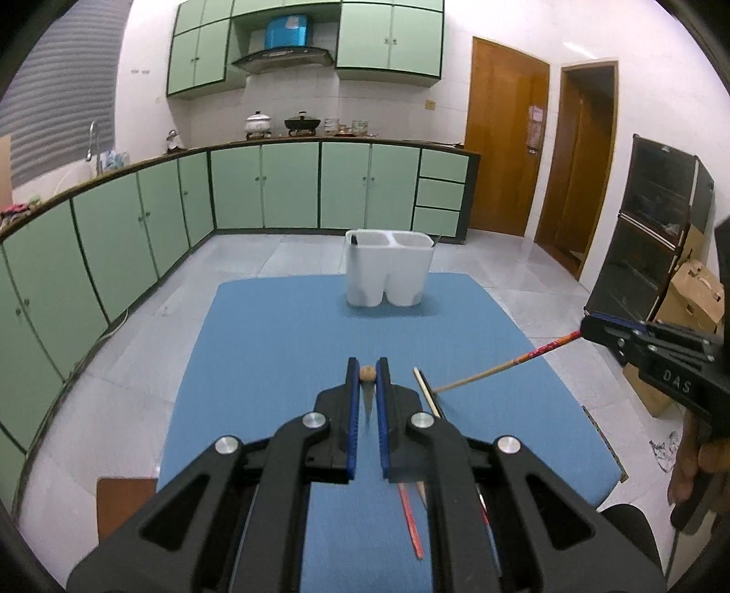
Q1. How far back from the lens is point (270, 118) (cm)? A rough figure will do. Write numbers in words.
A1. one hundred ninety centimetres

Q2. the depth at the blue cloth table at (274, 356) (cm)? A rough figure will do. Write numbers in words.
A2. thirty-nine centimetres

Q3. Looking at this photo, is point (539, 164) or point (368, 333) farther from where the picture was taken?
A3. point (539, 164)

